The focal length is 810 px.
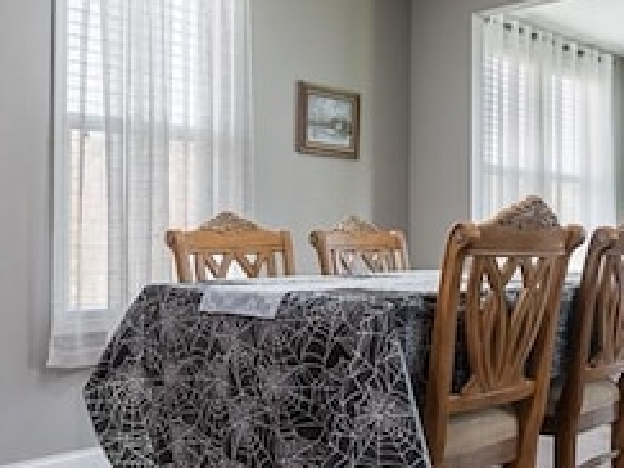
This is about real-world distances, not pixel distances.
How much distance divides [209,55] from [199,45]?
67 millimetres

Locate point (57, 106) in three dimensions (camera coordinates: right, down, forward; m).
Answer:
(-1.04, -0.53, 3.51)

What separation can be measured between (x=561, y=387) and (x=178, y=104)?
2.33m

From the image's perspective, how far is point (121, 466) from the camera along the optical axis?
89.2 inches

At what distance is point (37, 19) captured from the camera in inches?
137

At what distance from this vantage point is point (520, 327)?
76.0 inches

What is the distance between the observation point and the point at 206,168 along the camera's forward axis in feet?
13.1

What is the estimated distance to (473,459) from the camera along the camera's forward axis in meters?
1.90

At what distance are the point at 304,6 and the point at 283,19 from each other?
18cm

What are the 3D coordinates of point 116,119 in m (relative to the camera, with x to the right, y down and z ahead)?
(-0.84, -0.50, 3.66)

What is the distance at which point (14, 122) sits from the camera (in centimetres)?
342

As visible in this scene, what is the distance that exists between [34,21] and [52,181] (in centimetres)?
66

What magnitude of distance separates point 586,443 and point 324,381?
2614 mm

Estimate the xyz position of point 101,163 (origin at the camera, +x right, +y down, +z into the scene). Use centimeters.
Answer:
(-89, -31, 363)

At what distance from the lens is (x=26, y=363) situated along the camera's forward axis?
347 centimetres

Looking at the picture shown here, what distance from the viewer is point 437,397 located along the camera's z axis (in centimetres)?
177

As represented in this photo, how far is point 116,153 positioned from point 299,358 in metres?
2.09

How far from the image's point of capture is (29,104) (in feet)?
11.3
